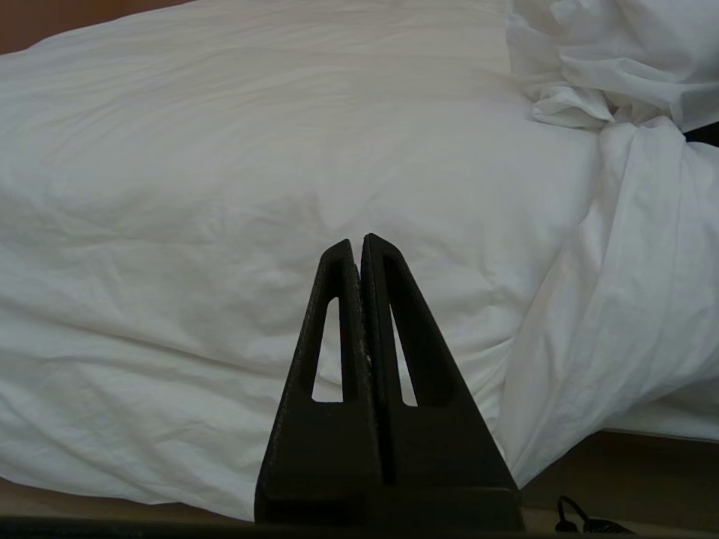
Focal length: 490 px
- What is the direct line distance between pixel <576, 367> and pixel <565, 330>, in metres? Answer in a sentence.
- Pixel <576, 367> and pixel <565, 330> sit about 0.040 metres from each other.
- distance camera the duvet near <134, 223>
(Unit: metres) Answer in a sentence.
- Measured from the camera, the duvet near <134, 223> is 0.482 metres away.
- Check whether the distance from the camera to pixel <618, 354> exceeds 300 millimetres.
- yes
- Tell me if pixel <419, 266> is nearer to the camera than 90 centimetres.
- yes
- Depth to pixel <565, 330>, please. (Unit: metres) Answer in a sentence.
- Pixel <565, 330> is at a depth of 0.447 metres.
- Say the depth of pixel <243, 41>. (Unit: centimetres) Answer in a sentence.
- Pixel <243, 41> sits 91.9 centimetres from the camera.
